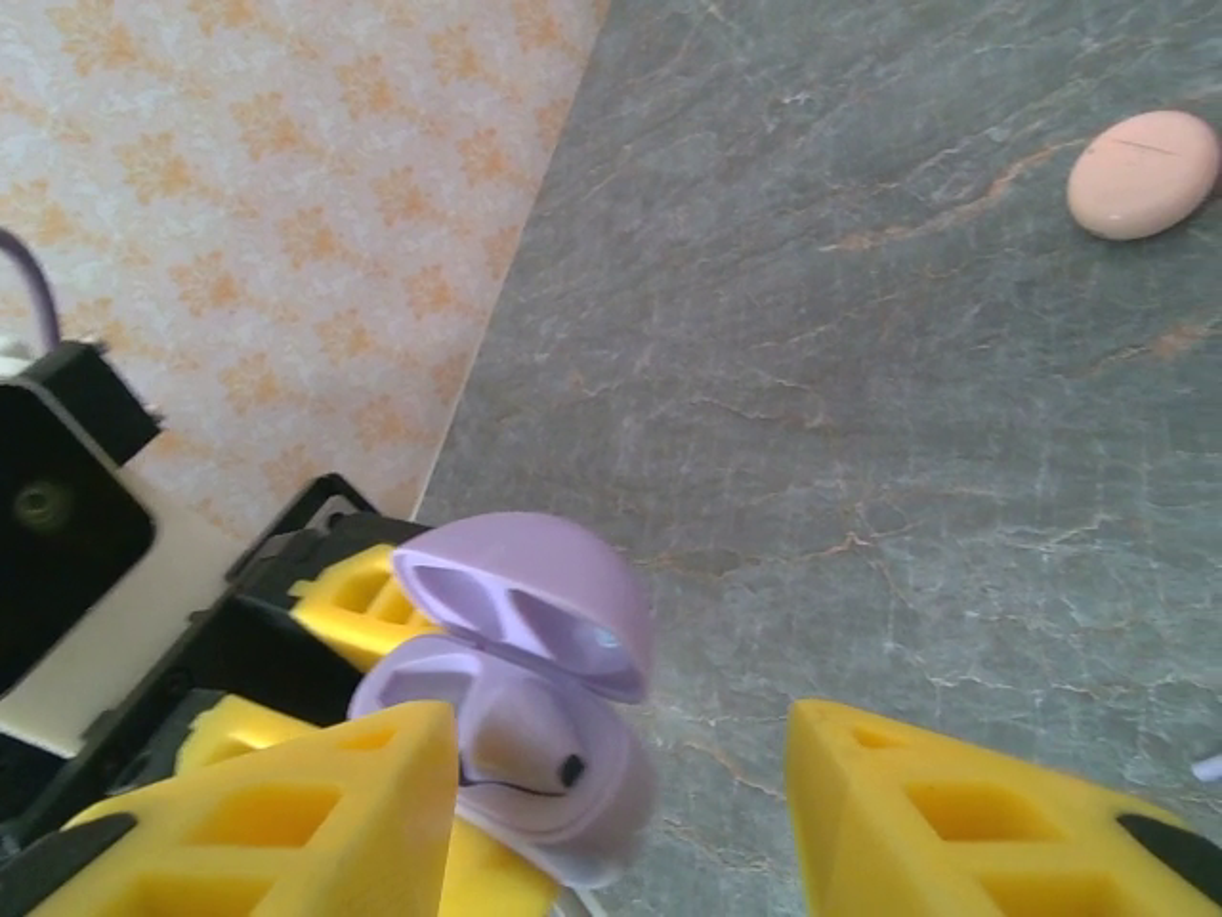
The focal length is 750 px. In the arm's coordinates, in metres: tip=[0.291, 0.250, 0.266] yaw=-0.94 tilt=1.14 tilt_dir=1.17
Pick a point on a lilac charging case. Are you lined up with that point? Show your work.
Lilac charging case: pixel (537, 602)
Spot straight below the gripper: (630, 733)
Error right in the image: about -0.010 m
Error up in the image: about 0.017 m
Image right, in the arm's axes = (cos(yaw), sin(yaw)) = (cos(-0.94), sin(-0.94)) = (0.590, -0.808)
Image up, in the arm's axes = (-sin(yaw), cos(yaw)) = (0.808, 0.590)
Move = error right * image right + error up * image up = -0.010 * (0.590, -0.808) + 0.017 * (0.808, 0.590) = (0.008, 0.018) m
Target = tip + move = (0.291, 0.250) + (0.008, 0.018) = (0.299, 0.268) m
Distance to move = sqrt(0.008^2 + 0.018^2) = 0.01970 m
Lined up (within 0.02 m)? 0.01970 < 0.02, so yes
